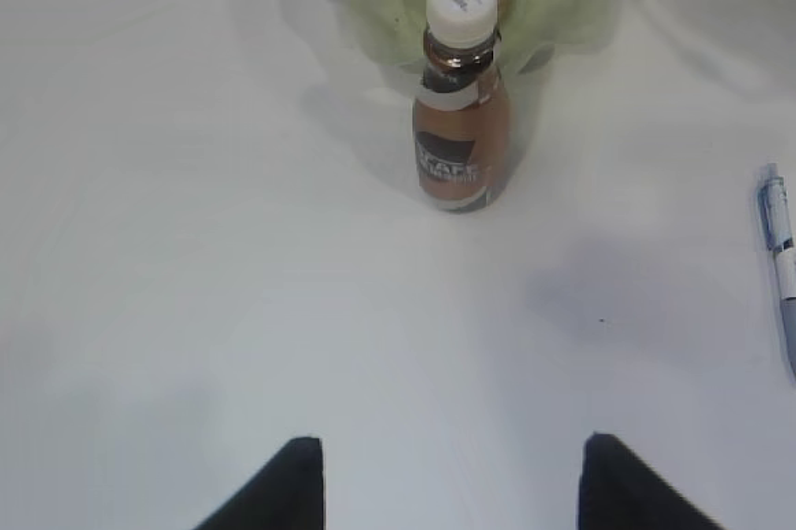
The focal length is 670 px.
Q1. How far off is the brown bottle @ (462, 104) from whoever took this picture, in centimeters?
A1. 34.5 centimeters

